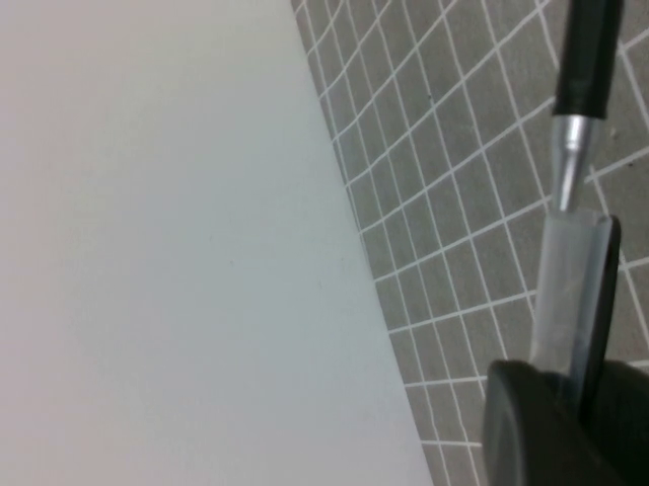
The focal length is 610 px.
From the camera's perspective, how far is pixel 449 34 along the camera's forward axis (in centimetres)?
46.4

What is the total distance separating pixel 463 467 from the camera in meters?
0.531

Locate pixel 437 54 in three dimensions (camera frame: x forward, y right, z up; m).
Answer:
(0.479, 0.091, 0.154)

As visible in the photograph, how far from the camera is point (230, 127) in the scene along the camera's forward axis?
0.604m

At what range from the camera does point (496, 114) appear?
1.404ft

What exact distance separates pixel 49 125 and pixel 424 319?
0.370 meters

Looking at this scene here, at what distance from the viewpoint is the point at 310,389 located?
1.840ft

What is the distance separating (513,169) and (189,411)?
1.056 feet

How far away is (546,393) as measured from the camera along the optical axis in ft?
0.311

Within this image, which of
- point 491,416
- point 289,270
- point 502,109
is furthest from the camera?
point 289,270

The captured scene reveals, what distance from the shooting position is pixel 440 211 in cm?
50.1

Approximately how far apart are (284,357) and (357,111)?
252mm

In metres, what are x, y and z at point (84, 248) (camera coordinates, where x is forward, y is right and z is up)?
(0.520, -0.199, 0.002)

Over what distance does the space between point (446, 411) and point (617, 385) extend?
1.510ft

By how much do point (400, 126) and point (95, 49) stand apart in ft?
0.948

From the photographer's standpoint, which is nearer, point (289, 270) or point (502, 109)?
point (502, 109)

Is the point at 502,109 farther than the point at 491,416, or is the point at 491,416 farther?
the point at 502,109

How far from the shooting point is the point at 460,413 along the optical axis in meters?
0.523

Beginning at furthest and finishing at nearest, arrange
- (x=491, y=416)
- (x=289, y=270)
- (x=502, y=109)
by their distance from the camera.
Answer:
(x=289, y=270) → (x=502, y=109) → (x=491, y=416)

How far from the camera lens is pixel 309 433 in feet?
1.801

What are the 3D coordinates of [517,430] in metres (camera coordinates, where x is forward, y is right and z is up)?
(0.083, 0.027, -0.024)

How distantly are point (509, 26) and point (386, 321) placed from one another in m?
0.309

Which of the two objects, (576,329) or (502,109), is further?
(502,109)
